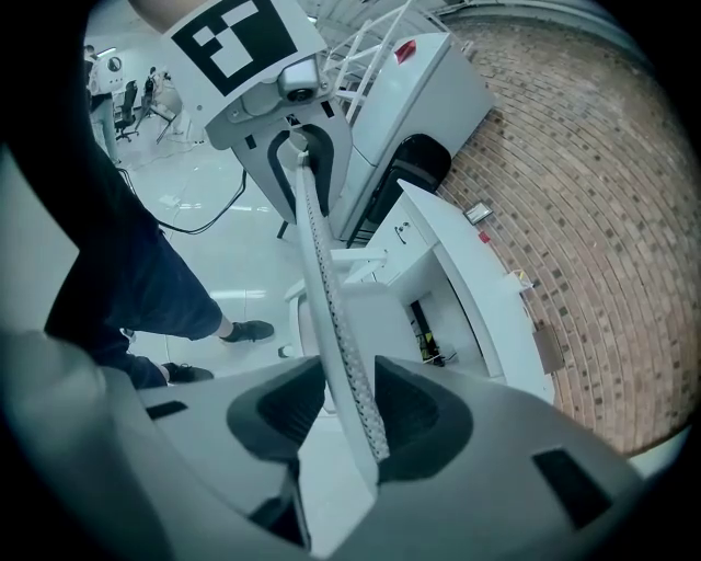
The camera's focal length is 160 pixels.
For point (345,371) versus the pale floor at (208,251), closer to the camera is point (345,371).
The distance between the lens and point (428,235) is 59.9 cm.
The distance between the camera and point (313,138) comes out to 12.7 cm.
The distance of the pale floor at (208,251) from point (380,206) is about 113.2 cm.
